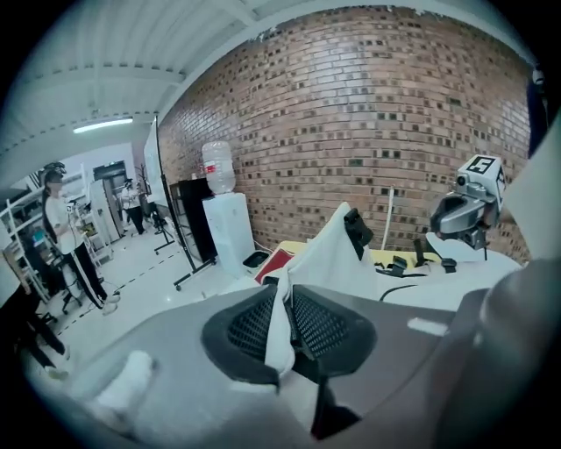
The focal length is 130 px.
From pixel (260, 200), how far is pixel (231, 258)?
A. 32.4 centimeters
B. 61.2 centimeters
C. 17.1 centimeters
B.

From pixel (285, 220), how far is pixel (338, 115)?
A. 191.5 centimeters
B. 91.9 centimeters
B.

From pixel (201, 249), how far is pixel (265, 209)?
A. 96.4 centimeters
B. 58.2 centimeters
A.

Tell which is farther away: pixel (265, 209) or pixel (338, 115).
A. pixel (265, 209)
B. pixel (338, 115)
A.

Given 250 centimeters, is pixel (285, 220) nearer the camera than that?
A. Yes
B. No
A.

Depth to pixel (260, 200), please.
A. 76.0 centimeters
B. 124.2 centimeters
B.

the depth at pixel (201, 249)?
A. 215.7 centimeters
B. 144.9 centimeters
B.

